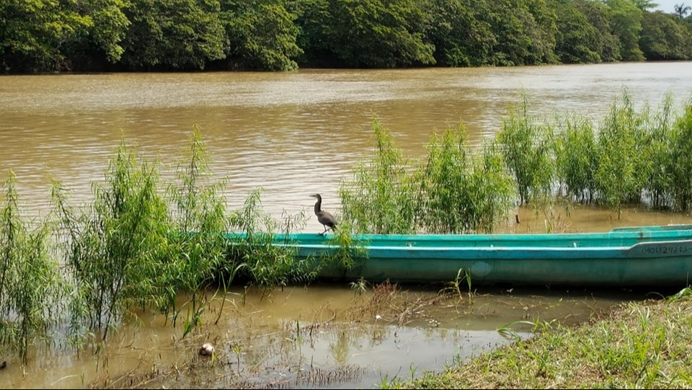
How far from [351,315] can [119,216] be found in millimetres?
2262

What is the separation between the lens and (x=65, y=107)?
24156mm

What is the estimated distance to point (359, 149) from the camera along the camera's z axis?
16.4 metres

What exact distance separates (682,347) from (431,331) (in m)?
1.99

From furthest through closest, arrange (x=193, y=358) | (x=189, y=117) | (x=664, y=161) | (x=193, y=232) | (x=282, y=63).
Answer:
(x=282, y=63) → (x=189, y=117) → (x=664, y=161) → (x=193, y=232) → (x=193, y=358)

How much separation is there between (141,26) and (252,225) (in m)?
41.4

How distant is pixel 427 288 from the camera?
7266 mm

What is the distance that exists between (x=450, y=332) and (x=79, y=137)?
14200 millimetres

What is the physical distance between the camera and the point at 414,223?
8609mm

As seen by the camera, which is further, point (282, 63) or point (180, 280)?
point (282, 63)

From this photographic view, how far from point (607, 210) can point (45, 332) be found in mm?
8025

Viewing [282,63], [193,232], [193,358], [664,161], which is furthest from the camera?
[282,63]

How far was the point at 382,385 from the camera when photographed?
4.80 m

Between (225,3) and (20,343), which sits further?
(225,3)

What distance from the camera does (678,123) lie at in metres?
10.5

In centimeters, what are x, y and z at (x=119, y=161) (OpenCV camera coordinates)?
(-201, -29, 625)

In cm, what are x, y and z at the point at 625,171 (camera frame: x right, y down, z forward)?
(395, -33, 999)

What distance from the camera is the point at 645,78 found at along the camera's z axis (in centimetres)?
4681

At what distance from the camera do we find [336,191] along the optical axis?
463 inches

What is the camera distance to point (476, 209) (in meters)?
8.61

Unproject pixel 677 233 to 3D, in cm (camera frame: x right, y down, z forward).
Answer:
(350, 41, 746)

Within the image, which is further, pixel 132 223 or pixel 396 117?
pixel 396 117

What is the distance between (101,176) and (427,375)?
31.2 ft
